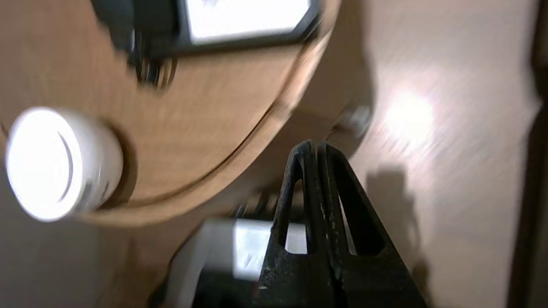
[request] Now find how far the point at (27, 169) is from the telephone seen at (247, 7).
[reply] 7.9 in.
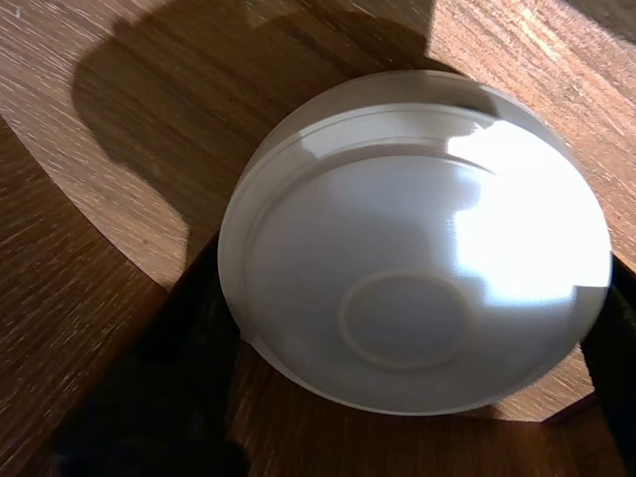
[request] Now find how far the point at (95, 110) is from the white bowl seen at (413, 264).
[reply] 4.6 in.
